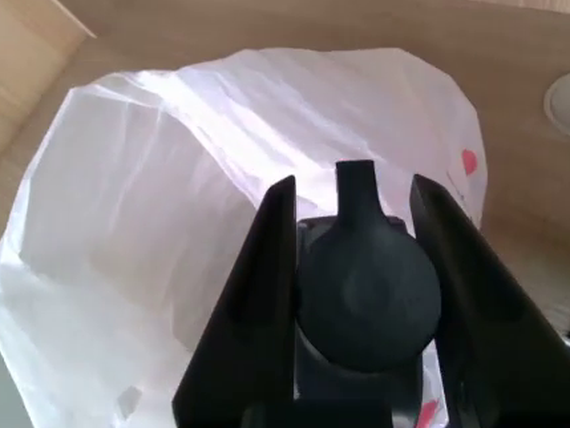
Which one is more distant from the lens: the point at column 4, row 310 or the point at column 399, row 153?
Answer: The point at column 4, row 310 is deeper.
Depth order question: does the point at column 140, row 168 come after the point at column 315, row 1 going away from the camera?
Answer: no
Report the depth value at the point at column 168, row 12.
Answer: Roughly 573 millimeters.
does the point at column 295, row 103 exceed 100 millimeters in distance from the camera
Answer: yes
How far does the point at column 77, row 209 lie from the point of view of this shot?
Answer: Estimated at 316 millimeters.
